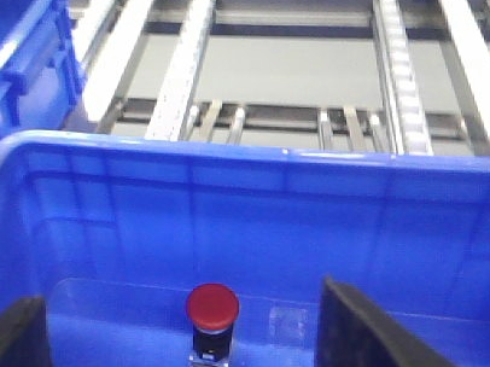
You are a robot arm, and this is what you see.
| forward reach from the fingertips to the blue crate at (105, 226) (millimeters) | 344 |
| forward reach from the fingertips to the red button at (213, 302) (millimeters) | 270 |
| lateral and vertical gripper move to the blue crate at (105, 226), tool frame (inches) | 2.3 to the left; 5.7 down |
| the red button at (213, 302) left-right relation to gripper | right |
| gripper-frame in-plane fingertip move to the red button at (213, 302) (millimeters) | 26 to the right; 168 down |
